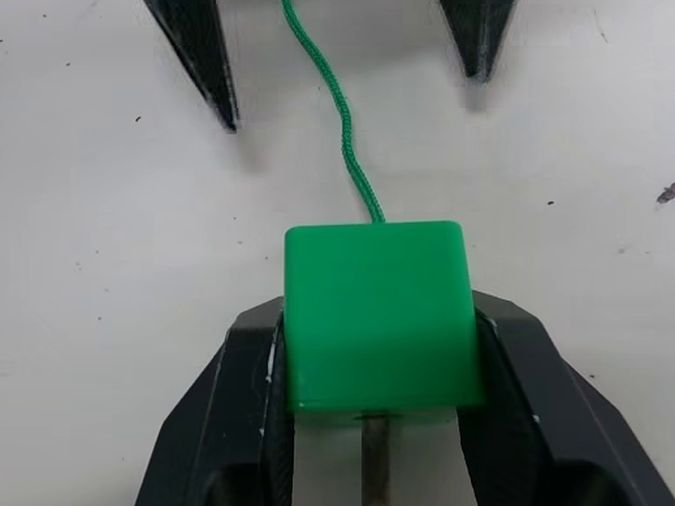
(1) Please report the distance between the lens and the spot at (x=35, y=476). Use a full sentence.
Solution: Relative to the camera, the spot at (x=35, y=476) sits at a depth of 9.3 cm.
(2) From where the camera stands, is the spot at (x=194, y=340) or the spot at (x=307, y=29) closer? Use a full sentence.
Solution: Between the spot at (x=194, y=340) and the spot at (x=307, y=29), the lens is nearest to the spot at (x=194, y=340).
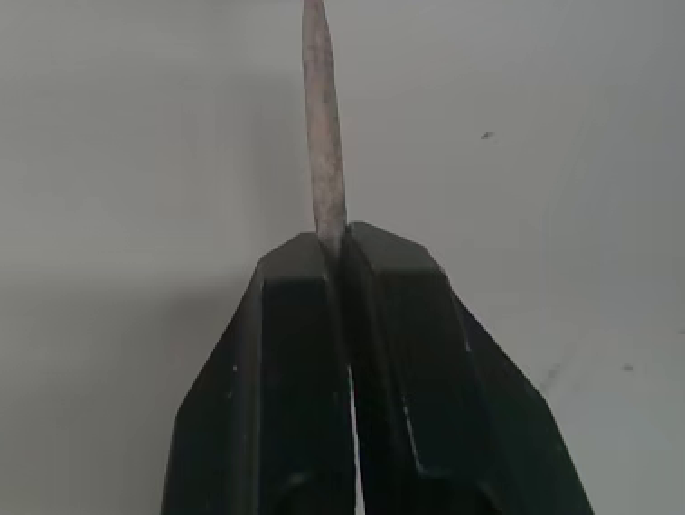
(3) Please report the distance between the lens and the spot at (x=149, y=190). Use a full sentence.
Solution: Relative to the camera, the spot at (x=149, y=190) sits at a depth of 11.7 cm.
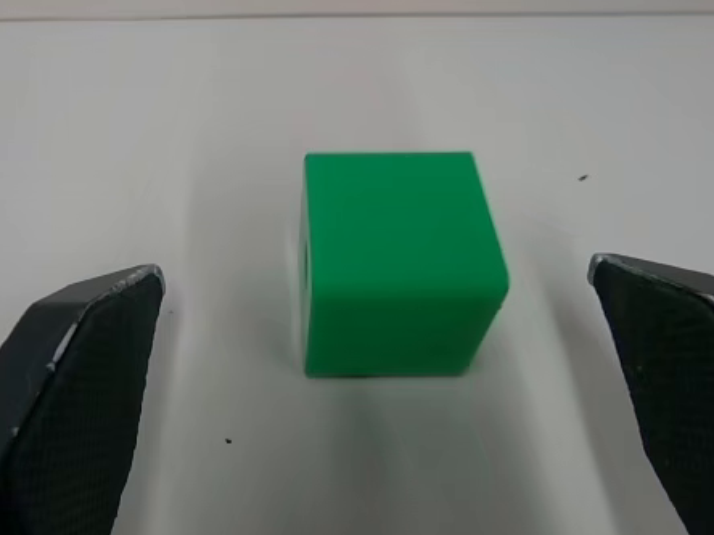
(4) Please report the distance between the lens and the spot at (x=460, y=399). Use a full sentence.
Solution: Relative to the camera, the spot at (x=460, y=399) sits at a depth of 11.5 cm.
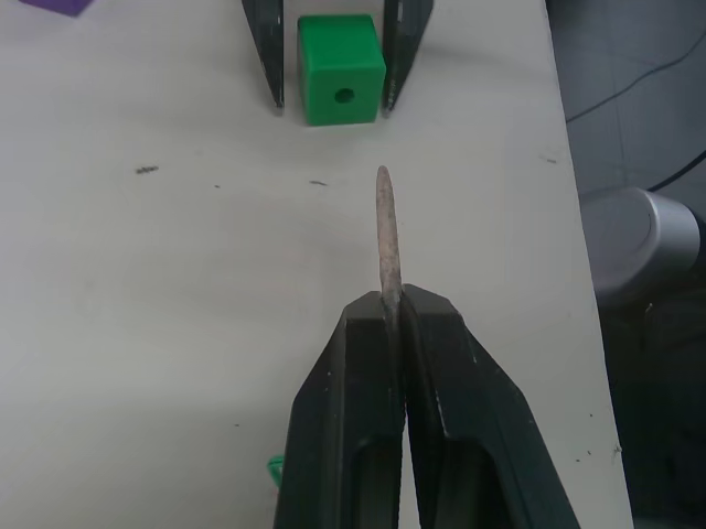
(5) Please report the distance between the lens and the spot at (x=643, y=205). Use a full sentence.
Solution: Relative to the camera, the spot at (x=643, y=205) sits at a depth of 30.9 cm.
